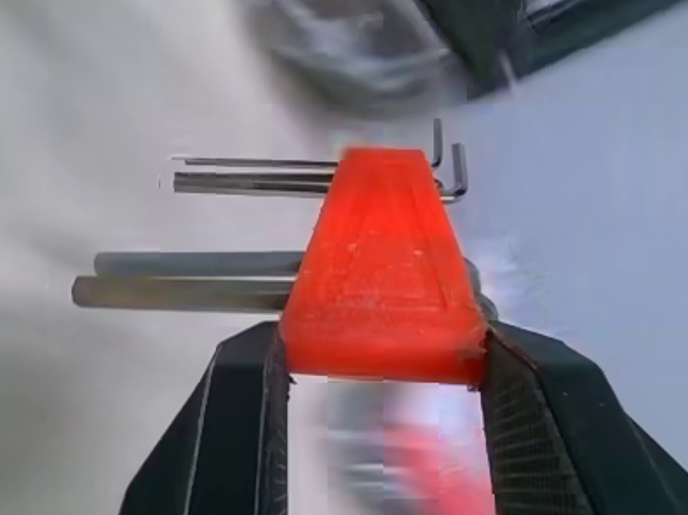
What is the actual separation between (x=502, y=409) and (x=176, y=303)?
0.052 m

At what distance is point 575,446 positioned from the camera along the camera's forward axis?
0.222 ft

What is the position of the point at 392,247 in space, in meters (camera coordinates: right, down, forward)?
(0.007, -0.001, 0.106)

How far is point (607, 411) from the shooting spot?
2.84 inches

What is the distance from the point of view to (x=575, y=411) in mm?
72

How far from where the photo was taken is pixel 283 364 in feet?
0.291

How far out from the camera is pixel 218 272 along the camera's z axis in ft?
0.353

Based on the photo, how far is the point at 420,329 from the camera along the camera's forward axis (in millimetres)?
93

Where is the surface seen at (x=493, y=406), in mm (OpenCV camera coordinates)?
(19, 19, 88)

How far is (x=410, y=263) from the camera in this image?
0.338ft

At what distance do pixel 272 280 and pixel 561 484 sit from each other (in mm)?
54

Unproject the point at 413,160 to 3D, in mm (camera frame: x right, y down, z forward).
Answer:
(12, -17, 123)

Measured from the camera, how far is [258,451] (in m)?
0.067

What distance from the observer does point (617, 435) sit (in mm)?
69
